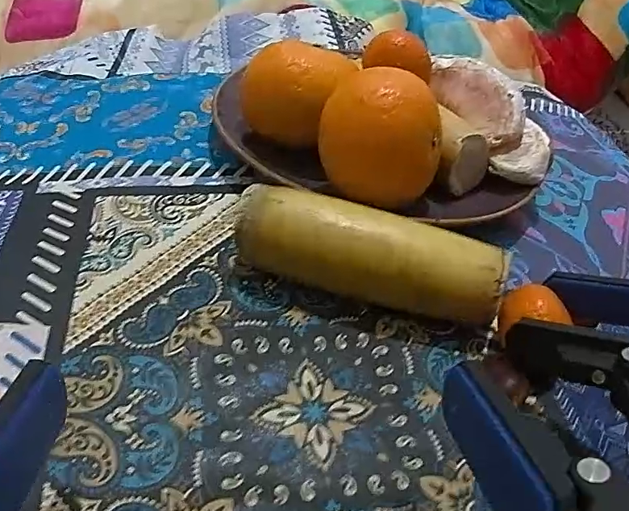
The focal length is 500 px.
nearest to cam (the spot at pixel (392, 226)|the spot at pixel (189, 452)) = The spot at pixel (189, 452).
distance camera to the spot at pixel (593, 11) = 59.9 cm.
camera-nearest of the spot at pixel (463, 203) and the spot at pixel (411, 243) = The spot at pixel (411, 243).
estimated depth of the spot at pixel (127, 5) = 48.3 cm.
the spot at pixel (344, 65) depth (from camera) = 23.1 cm.
